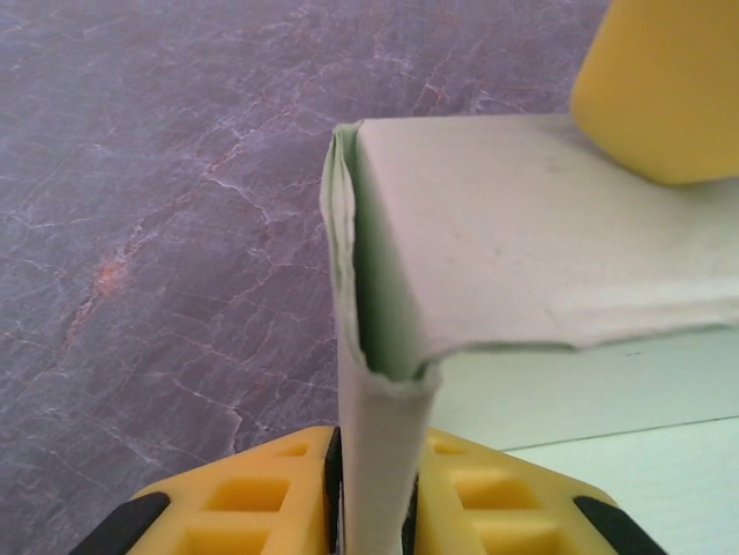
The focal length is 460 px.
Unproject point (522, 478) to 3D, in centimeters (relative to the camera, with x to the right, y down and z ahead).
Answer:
(2.4, 3.0, 6.7)

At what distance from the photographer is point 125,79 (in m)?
0.249

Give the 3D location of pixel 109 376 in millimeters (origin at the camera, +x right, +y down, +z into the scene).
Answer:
(-79, 30, 140)

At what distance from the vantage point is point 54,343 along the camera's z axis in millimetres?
146

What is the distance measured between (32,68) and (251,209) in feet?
0.572

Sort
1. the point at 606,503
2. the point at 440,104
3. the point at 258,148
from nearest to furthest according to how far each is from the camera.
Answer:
the point at 606,503 → the point at 258,148 → the point at 440,104

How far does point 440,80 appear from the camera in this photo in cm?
26.9

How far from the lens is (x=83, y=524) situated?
4.50 inches

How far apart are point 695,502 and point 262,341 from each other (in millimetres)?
135

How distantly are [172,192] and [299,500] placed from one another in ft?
0.541

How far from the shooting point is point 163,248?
0.174 metres

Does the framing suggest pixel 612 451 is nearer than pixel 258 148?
Yes

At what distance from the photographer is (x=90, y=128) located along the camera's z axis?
0.719ft

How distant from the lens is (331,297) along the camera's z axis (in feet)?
0.536

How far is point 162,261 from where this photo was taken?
0.557 ft

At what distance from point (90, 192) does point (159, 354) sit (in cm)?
9.1

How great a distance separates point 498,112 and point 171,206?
17.7 cm

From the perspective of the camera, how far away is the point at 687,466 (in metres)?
0.129

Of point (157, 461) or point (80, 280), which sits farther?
point (80, 280)

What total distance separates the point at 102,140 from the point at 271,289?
12.5cm

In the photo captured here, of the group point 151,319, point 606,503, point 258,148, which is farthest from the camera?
point 258,148

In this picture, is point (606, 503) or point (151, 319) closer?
point (606, 503)

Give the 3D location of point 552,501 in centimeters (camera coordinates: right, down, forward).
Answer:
(2.6, 3.0, 6.2)
